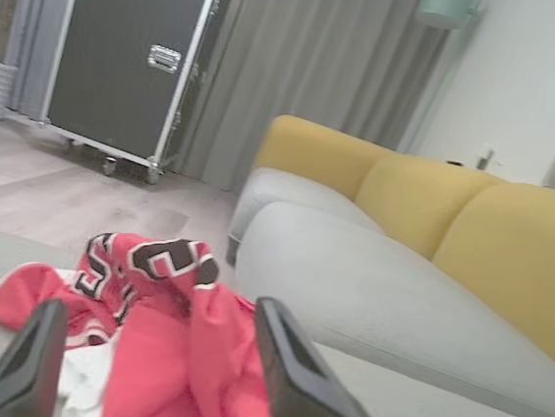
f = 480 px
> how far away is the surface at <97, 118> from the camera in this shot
I'd say 257.8 cm.
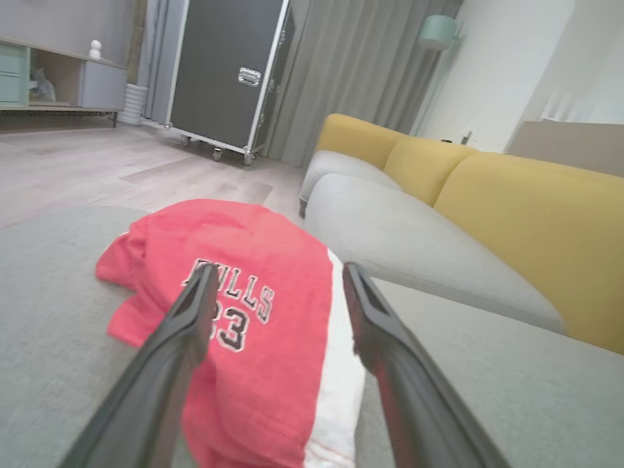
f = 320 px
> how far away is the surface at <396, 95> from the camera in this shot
I'd say 349.9 cm.
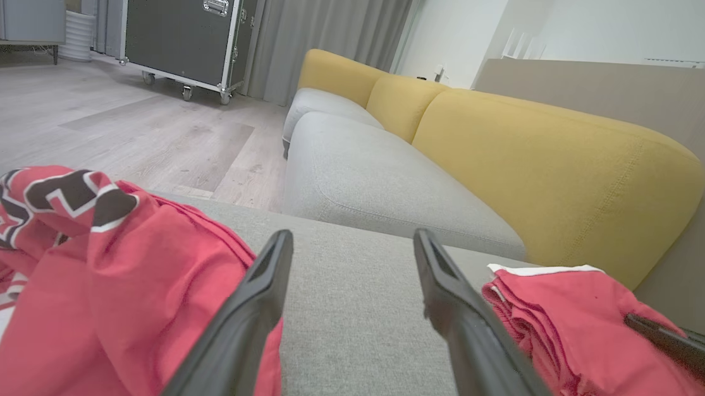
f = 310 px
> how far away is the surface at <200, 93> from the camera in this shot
I'd say 268.2 cm.
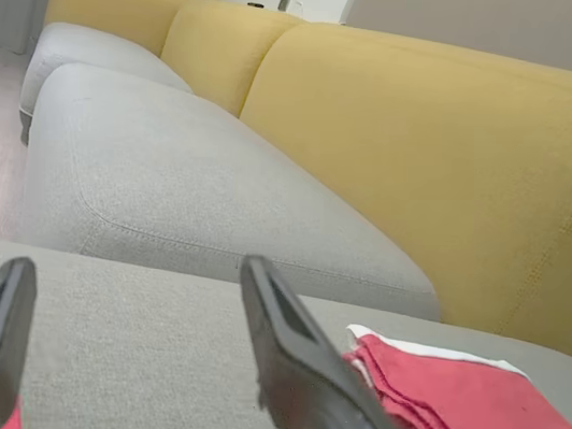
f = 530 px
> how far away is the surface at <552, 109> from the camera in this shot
I'd say 85.8 cm.
